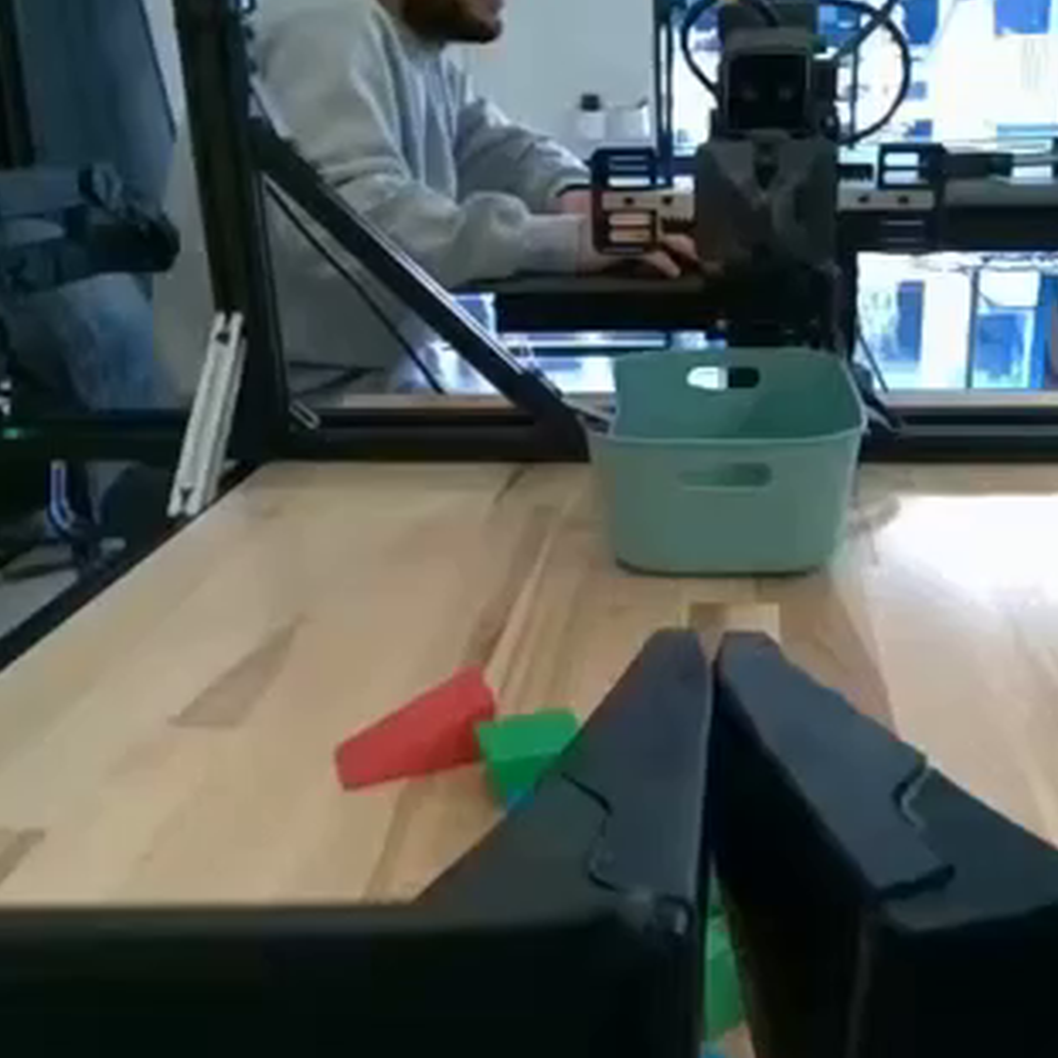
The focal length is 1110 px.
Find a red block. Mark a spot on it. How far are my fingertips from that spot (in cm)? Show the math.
Where the fingertips would meet: pixel (717, 676), depth ≈ 10.9 cm
Red block: pixel (420, 743), depth ≈ 42.7 cm
Forward = object depth - fingertip depth = 42.7 - 10.9 = 31.8 cm
Right of the fingertips ≈ -8.4 cm
Down from the fingertips ≈ 8.0 cm
Straight-line distance = √(forward² + right² + down²) = √(31.8² + (-8.4)² + 8.0²) = 33.8 cm
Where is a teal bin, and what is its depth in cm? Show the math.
Location: (729, 450)
Edge pixels: (593, 460), (855, 460)
Span in the image = 855 - 593 = 262 px
Actual span ≈ 13.4 cm
Depth = focal length × actual span / span in the image = 1110 × 13.4 / 262 = 56.8 cm
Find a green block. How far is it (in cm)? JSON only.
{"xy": [525, 739], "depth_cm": 40.9}
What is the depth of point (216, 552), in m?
0.644
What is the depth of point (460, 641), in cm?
52.8
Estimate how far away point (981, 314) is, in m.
3.480
